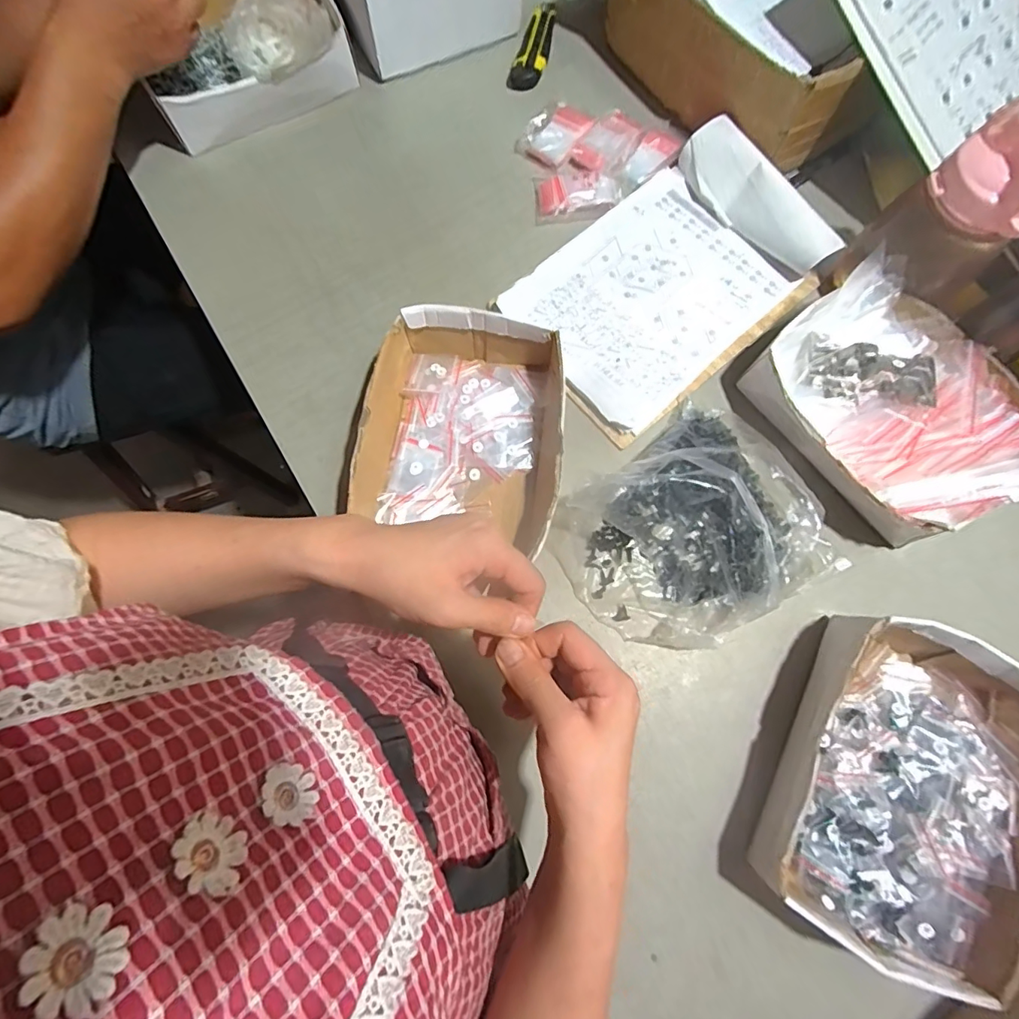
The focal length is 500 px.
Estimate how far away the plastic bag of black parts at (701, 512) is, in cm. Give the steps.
Edge pixels: (591, 615), (789, 464)
Actual span ≈ 22.3 cm
Span in pixels = sqrt((789 - 591)^2 + (615 - 464)^2) = 249 px
Depth = focal length * actual span / span in pixels = 500 * 22.3 / 249 = 44.8 cm
